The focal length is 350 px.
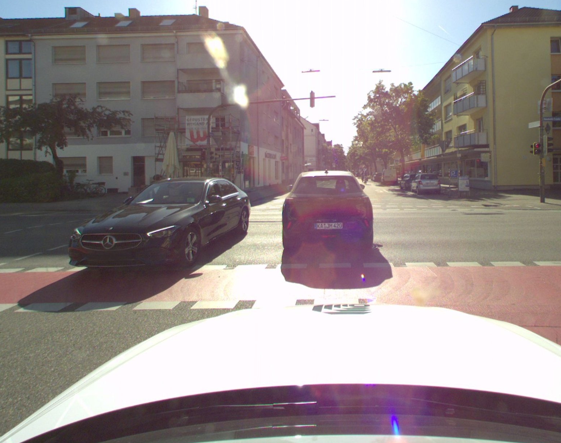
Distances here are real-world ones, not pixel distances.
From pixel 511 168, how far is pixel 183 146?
23395 millimetres

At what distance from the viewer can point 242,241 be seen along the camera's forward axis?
26.5 ft

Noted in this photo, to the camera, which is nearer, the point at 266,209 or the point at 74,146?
the point at 266,209

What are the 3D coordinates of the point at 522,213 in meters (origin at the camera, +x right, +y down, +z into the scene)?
(8.36, -0.22, 11.08)

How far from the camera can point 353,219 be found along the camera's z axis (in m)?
6.41

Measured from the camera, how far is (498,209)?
12495mm

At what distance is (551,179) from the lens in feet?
74.4

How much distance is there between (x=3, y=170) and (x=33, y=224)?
1304cm

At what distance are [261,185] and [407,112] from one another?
14.7m

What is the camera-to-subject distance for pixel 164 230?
20.1 ft

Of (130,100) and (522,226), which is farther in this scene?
(130,100)

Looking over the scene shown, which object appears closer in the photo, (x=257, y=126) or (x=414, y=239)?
(x=414, y=239)

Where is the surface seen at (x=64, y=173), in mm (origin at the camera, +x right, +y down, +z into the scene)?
(-16111, -3803, 29557)

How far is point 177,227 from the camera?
6.31 meters

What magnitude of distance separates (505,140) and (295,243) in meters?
23.3

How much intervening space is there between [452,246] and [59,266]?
7.17 m

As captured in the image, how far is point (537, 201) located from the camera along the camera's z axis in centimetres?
1528

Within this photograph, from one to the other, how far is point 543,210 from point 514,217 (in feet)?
10.6

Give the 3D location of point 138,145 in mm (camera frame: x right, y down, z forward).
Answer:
(-10448, -5798, 28081)

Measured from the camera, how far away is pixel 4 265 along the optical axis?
7.31 m

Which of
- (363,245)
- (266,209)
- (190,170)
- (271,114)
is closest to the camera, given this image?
(363,245)

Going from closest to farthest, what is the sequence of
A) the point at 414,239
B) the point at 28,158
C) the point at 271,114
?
the point at 414,239, the point at 28,158, the point at 271,114

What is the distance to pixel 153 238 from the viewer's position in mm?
6237
